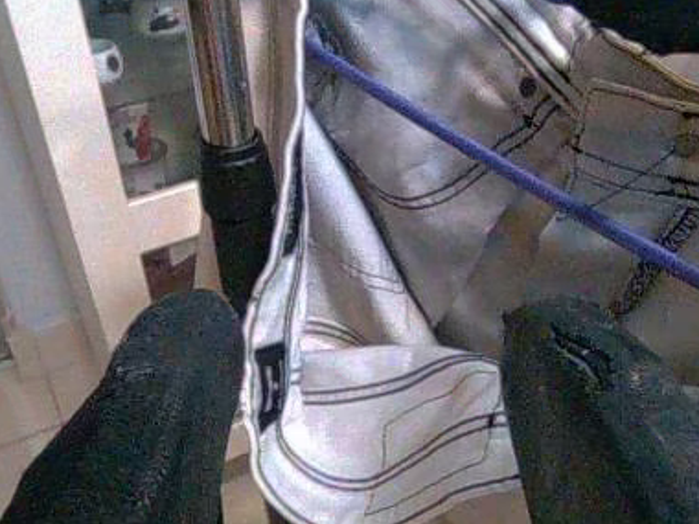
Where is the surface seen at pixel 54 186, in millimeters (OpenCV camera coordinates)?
(-306, -78, 761)

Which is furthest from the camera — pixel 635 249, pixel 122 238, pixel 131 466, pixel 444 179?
pixel 122 238

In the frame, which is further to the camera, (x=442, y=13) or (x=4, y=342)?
(x=4, y=342)

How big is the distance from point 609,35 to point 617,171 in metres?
0.052

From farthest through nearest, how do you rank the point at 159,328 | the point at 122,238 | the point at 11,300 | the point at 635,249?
the point at 11,300 → the point at 122,238 → the point at 635,249 → the point at 159,328

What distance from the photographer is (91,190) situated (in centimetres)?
74.0

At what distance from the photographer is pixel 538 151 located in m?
0.329

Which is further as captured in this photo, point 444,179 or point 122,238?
point 122,238

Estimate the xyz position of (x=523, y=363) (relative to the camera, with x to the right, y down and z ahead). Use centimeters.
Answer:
(2.1, 1.2, 9.2)

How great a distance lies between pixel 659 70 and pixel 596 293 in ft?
0.296

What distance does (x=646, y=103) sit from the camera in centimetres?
28.6

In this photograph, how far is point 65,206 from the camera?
736 millimetres

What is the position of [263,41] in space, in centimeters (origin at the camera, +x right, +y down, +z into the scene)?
(-3.5, -8.8, 30.0)

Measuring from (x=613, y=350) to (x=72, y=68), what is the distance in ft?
2.245

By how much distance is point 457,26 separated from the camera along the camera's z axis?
0.325 m

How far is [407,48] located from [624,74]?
0.299 feet

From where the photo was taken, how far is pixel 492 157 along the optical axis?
28.8 centimetres

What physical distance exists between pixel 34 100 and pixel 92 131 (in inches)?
2.47

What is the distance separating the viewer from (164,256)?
85.0 cm

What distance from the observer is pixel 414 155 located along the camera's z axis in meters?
0.348

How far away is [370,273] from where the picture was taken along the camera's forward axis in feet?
1.164

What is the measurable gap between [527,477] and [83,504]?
5.4 cm
